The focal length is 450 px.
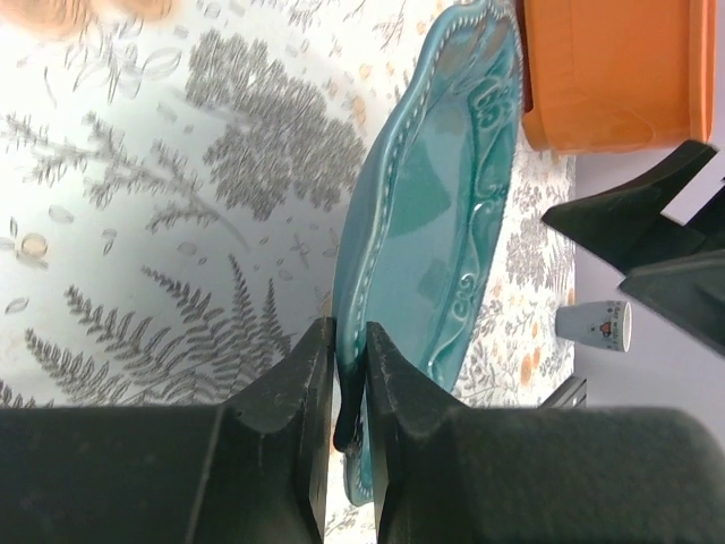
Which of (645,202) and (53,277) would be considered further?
(645,202)

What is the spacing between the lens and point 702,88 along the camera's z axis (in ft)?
1.277

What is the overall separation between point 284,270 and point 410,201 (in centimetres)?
8.7

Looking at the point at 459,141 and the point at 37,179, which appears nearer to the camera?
the point at 37,179

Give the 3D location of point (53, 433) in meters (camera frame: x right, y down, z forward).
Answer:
(-0.022, 0.012, 0.033)

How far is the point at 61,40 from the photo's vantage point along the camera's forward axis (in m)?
0.160

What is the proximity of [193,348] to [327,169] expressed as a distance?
13.1 centimetres

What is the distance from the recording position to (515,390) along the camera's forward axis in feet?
1.736

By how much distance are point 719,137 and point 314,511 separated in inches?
31.16

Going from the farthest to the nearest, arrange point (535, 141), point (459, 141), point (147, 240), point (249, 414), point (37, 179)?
point (535, 141) > point (459, 141) > point (147, 240) > point (37, 179) > point (249, 414)

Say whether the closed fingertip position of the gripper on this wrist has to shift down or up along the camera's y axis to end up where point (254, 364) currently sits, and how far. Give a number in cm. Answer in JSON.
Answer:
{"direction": "down", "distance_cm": 2.8}

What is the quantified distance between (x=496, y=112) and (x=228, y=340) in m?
0.171

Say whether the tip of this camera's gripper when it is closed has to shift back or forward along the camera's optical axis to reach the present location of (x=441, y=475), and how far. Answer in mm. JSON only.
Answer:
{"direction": "back", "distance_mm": 109}

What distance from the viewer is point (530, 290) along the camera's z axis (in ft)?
1.829

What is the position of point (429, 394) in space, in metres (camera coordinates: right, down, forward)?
(0.014, 0.022, 0.084)

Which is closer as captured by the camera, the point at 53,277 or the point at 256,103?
the point at 53,277

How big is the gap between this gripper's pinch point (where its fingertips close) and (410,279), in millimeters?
69

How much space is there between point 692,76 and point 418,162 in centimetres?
36.1

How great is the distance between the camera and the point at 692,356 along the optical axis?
678 millimetres

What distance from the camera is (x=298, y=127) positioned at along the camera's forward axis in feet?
0.817

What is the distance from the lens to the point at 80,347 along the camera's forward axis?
16.8 cm

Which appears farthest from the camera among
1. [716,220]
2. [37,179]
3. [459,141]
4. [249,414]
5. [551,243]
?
[551,243]

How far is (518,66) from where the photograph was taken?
19.2 cm

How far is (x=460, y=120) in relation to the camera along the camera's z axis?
0.204m

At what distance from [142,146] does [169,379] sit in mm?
100

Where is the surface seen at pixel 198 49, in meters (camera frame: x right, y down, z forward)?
(-0.071, -0.104, 0.201)

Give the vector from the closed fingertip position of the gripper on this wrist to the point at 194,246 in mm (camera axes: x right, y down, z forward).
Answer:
(-71, -32, 53)
